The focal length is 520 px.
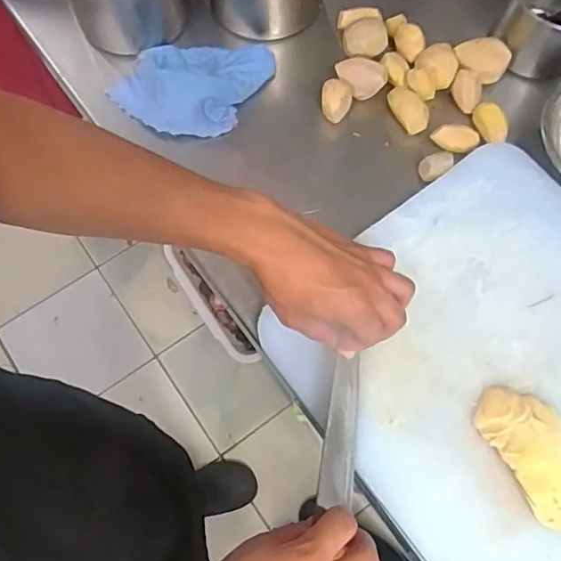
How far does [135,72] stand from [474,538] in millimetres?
593

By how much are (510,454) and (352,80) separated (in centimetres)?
41.4

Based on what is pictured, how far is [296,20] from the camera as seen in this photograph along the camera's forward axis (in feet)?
2.066

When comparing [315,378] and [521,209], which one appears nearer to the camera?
[315,378]

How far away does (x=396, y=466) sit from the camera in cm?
45.8

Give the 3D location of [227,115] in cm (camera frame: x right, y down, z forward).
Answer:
(-6.0, -18.6, 59.4)

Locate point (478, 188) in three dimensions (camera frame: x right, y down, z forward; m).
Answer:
(0.202, -0.094, 0.533)

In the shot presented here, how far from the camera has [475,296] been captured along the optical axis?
0.505 m

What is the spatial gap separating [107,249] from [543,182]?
46.14 inches

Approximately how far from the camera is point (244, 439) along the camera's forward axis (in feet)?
4.243

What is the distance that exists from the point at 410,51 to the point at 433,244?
245 millimetres

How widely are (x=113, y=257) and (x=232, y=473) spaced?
65.7 centimetres

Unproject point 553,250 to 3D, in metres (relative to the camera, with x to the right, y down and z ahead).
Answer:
(0.270, -0.029, 0.514)

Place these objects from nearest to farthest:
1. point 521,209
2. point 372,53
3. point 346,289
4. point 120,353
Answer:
point 346,289
point 521,209
point 372,53
point 120,353

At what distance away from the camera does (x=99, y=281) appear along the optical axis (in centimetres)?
143.6

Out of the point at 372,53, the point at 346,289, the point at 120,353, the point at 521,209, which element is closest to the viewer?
the point at 346,289

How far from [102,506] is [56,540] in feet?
0.219

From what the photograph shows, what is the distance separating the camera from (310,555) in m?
0.342

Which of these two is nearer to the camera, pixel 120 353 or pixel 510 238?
pixel 510 238

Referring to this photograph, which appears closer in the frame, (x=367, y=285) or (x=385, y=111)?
(x=367, y=285)

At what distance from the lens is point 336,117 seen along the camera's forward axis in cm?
58.6

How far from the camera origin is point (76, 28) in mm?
638

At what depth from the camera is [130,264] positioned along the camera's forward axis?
56.61 inches
